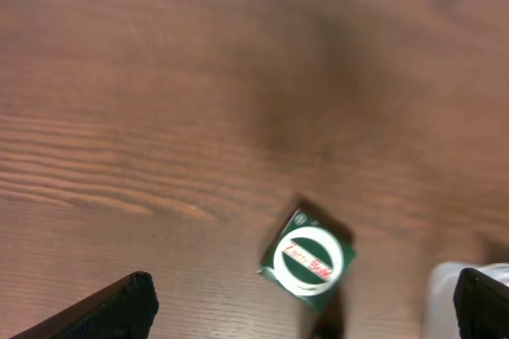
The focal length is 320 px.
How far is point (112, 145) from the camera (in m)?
0.294
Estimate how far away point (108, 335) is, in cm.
7.5
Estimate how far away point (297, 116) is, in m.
0.300
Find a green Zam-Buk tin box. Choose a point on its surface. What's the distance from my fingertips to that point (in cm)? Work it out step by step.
Where the fingertips would meet: pixel (293, 287), depth ≈ 9.5 cm
Green Zam-Buk tin box: pixel (311, 254), depth ≈ 25.9 cm
Ahead = object depth - fingertip depth = 25.9 - 9.5 = 16.4 cm
Right of the fingertips ≈ 1.3 cm
Down from the fingertips ≈ 3.1 cm
Distance = √(ahead² + right² + down²) = √(16.4² + 1.3² + 3.1²) = 16.7 cm
